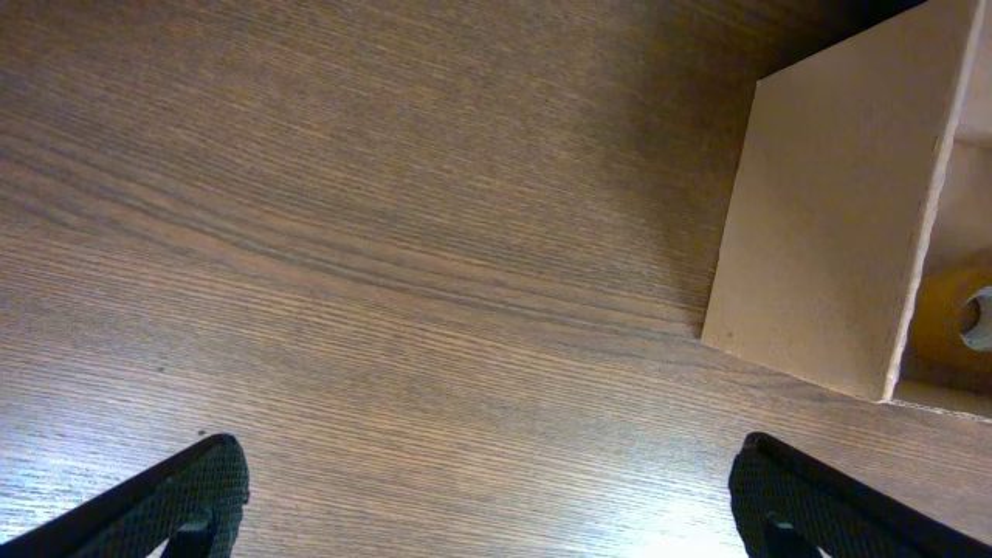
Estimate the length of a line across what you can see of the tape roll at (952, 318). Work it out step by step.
Actual span ~ 5.0 cm
Edges: (950, 272), (950, 365)
Apparent span = 365 - 272 = 93 px
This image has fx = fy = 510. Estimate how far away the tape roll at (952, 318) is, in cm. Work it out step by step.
Depth = focal length * actual span / apparent span = 510 * 5.0 / 93 = 27.4 cm
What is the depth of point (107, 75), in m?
0.21
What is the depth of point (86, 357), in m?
0.21
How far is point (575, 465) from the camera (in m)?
0.25
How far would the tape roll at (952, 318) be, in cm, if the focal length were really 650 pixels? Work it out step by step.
Depth = focal length * actual span / apparent span = 650 * 5.0 / 93 = 34.9 cm
